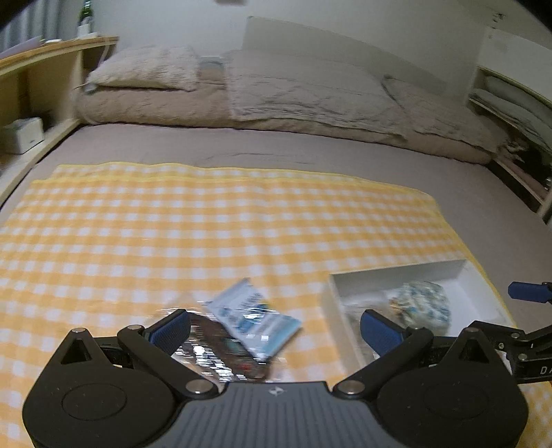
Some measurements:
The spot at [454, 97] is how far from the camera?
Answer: 112.0 cm.
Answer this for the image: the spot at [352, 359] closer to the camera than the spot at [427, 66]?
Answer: Yes.
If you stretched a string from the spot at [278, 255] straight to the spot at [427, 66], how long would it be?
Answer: 147.6 cm.
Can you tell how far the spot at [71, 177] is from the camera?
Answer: 41.5 cm.
